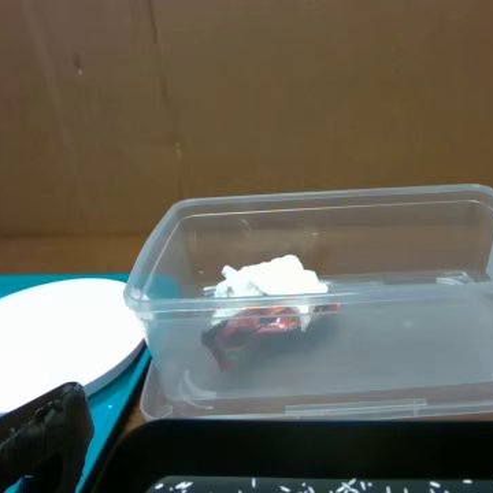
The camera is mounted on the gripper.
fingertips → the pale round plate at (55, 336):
15.4 inches
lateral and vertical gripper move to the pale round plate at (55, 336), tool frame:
left: 9.0 inches, down: 7.0 inches
